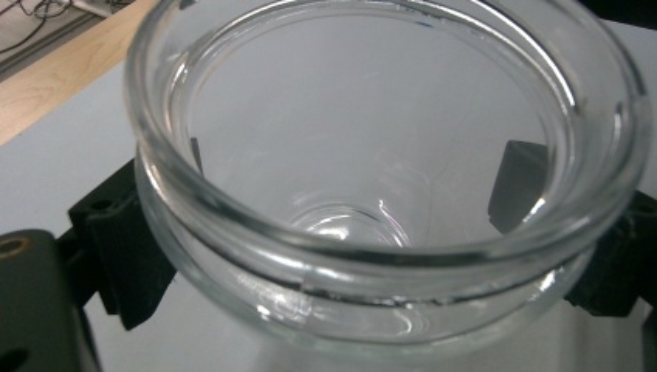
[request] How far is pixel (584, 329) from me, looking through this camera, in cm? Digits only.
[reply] 16.7
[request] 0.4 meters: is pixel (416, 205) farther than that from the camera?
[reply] no
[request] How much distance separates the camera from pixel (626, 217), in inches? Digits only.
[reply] 2.8
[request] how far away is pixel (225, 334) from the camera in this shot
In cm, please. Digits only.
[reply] 17.5
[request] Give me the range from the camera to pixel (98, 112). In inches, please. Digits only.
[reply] 10.3
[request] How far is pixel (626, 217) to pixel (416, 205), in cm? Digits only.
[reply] 11.7
